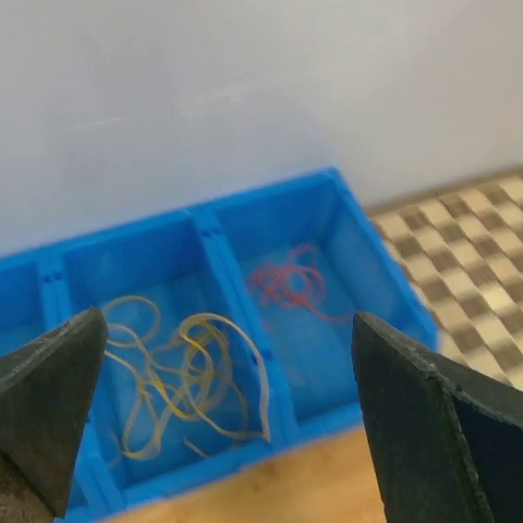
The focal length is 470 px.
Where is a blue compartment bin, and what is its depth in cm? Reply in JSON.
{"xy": [294, 222], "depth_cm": 53.4}
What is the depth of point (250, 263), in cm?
56.1
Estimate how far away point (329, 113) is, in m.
0.433
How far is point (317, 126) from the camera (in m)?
0.442
